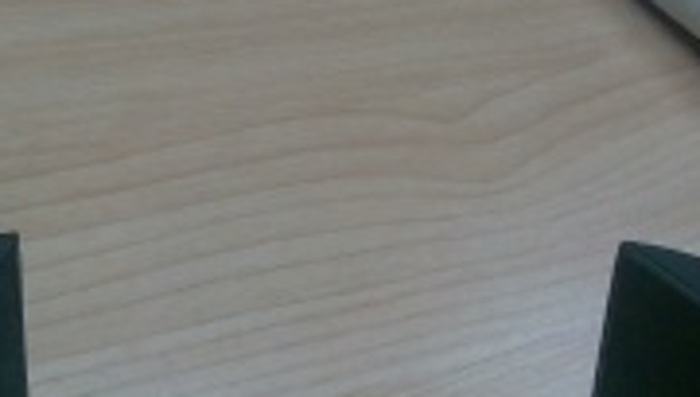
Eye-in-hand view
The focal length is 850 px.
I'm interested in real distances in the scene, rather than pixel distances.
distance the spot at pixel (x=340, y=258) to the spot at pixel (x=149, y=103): 7.3cm.
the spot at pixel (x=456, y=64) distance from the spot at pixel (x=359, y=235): 8.3cm.
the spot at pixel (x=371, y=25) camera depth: 27.2cm.
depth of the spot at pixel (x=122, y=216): 19.5cm.
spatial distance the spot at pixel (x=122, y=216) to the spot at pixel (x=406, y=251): 6.7cm.
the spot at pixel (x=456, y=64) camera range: 26.1cm.
